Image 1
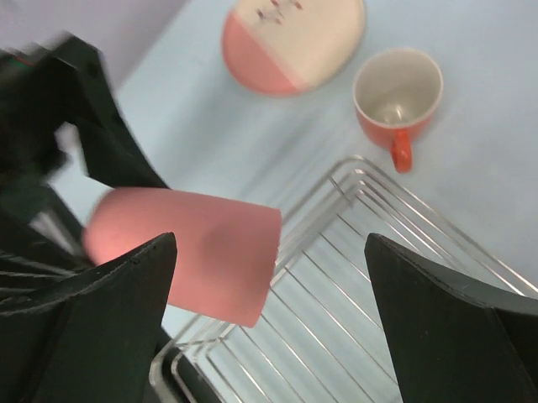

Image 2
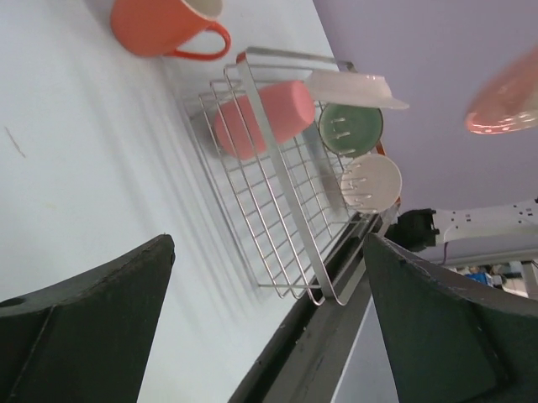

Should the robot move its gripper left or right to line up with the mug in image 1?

Right.

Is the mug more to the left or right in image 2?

Left.

